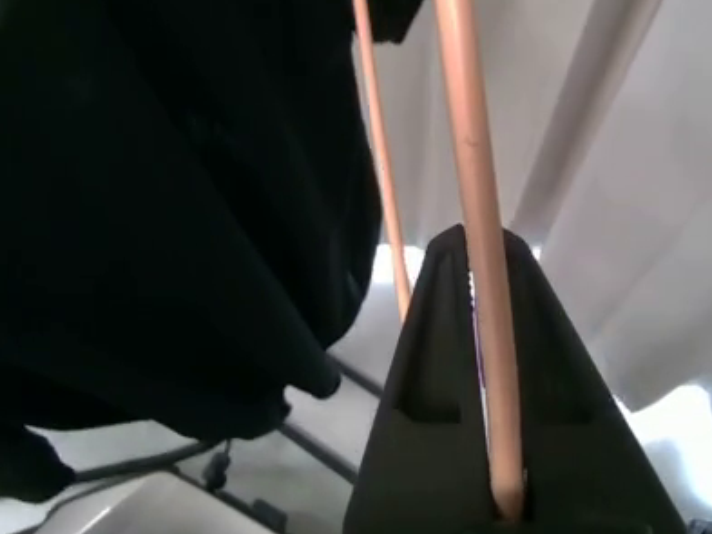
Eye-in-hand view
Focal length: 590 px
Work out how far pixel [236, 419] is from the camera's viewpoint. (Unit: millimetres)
around 615 millimetres

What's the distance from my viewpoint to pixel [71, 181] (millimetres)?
around 317 millimetres

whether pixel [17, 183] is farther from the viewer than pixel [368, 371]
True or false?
false

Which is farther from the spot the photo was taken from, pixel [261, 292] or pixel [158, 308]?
pixel [261, 292]

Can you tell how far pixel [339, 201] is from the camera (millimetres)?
around 563 millimetres

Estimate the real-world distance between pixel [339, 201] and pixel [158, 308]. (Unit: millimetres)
around 204 millimetres

